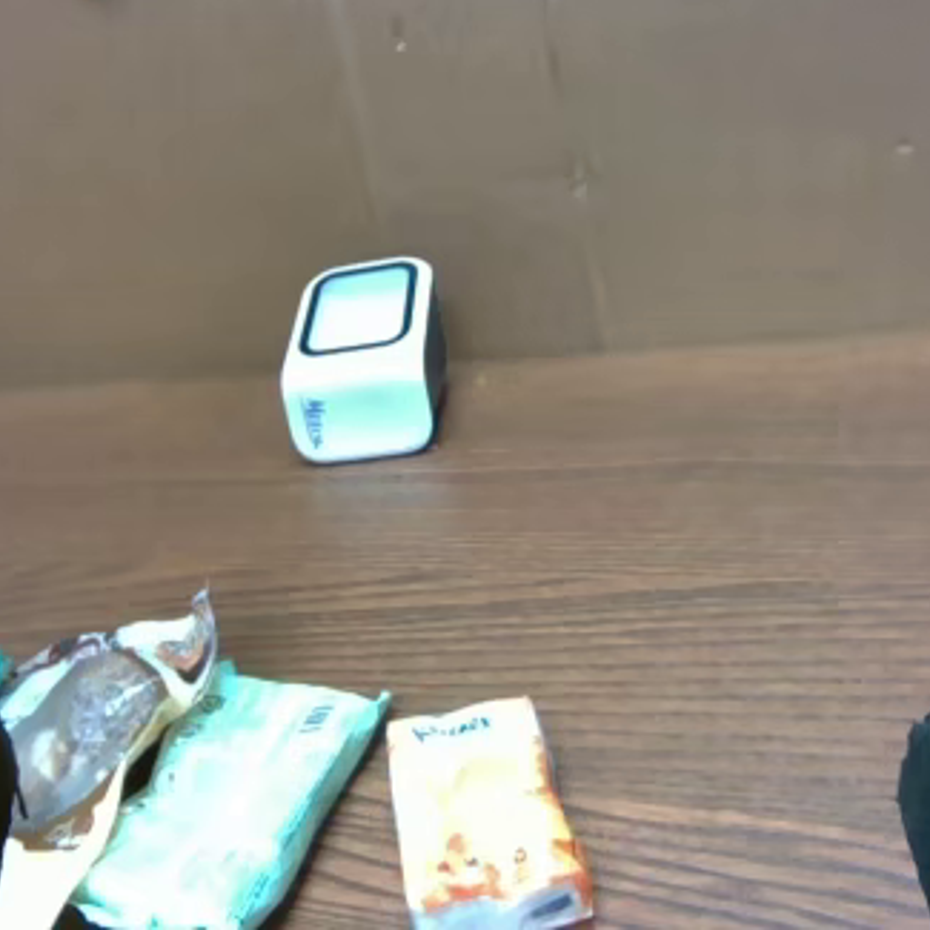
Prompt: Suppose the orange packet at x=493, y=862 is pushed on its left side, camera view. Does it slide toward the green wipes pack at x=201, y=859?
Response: no

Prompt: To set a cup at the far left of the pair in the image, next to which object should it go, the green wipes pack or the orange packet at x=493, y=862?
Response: the green wipes pack

